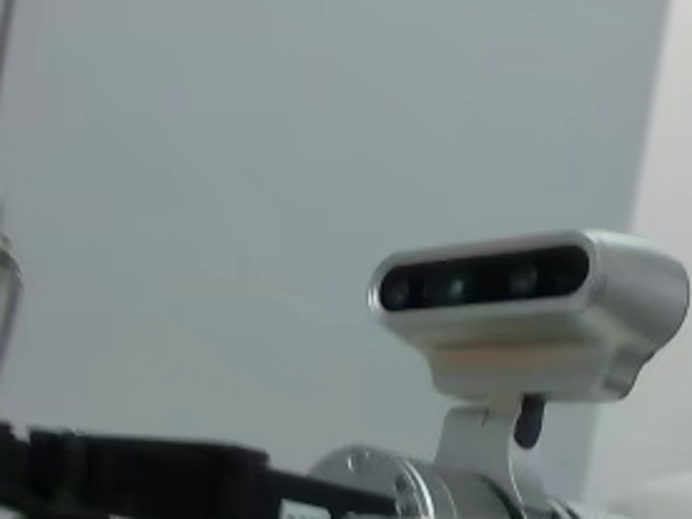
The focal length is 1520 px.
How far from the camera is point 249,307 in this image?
2.976 ft

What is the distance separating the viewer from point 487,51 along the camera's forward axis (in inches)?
36.76

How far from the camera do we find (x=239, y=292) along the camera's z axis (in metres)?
0.907

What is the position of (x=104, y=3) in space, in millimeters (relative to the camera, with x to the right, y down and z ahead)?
(-144, -152, 916)

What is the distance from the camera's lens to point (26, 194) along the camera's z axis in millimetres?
906

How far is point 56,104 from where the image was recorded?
35.85 inches

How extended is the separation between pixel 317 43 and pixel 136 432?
25.3cm

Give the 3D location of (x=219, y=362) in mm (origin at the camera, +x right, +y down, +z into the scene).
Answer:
(-74, 60, 903)

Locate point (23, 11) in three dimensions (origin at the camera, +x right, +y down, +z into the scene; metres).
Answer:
(-0.192, -0.149, 0.914)

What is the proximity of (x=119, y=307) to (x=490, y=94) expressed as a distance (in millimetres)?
252

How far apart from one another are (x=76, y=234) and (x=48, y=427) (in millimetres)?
117

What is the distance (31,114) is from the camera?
0.910 metres

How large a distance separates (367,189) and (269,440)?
0.522 feet

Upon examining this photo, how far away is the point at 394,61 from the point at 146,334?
0.217 m

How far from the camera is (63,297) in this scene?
0.902 m

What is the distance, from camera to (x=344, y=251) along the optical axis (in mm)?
914

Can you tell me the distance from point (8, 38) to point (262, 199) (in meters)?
0.180

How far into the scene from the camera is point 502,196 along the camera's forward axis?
3.048ft
